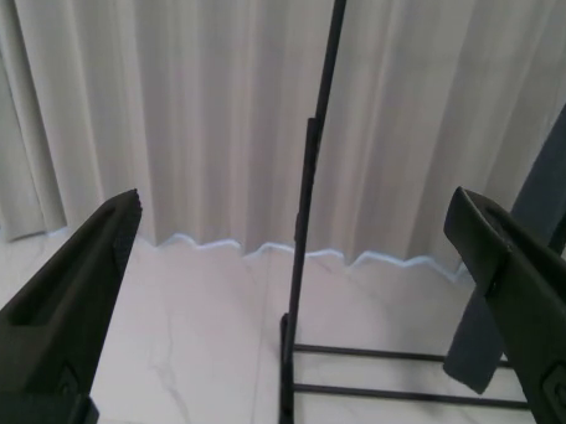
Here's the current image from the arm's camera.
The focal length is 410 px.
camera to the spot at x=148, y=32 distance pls 1.27 meters.
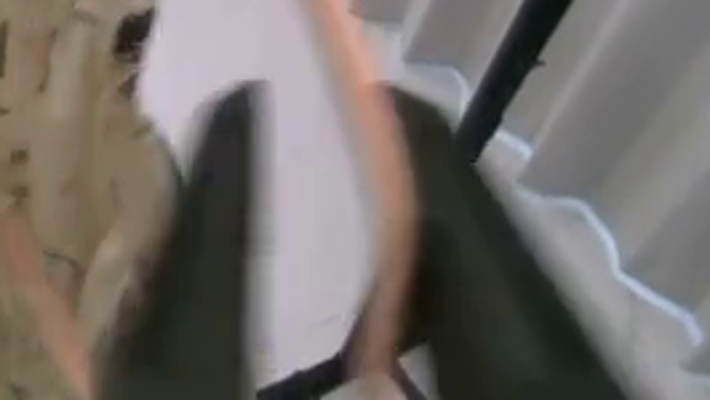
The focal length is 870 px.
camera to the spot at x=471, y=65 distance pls 1.76 meters.
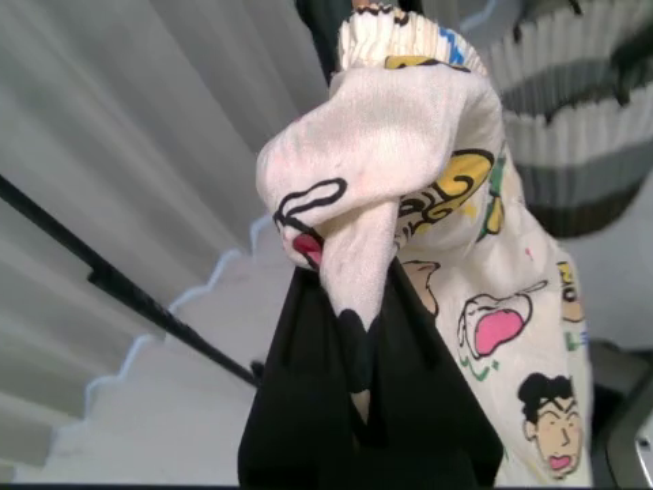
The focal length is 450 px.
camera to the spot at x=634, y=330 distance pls 1.02 meters.
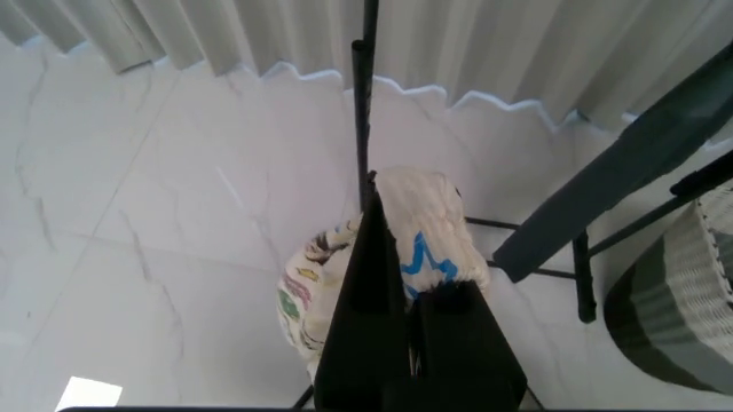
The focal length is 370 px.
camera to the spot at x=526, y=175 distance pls 1.35 meters.
